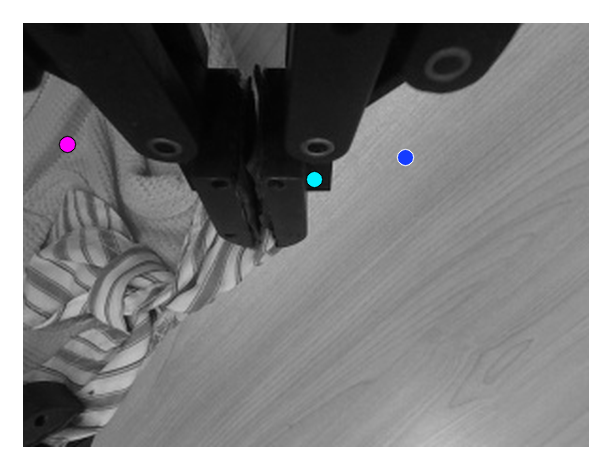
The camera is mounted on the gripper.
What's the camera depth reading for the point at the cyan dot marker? approx. 9.3 cm
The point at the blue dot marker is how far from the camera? approx. 18.5 cm
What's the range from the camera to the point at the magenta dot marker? approx. 18.2 cm
